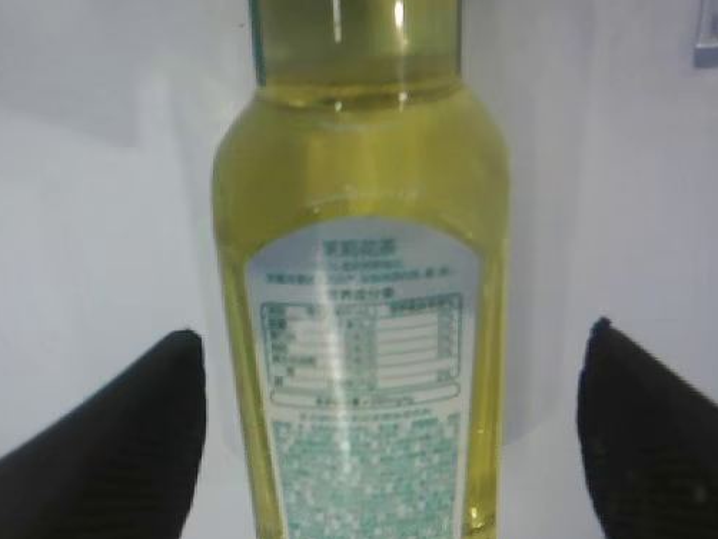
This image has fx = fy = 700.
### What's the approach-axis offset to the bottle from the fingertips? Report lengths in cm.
Approximately 1.2 cm.

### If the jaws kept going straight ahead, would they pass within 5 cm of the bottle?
Yes.

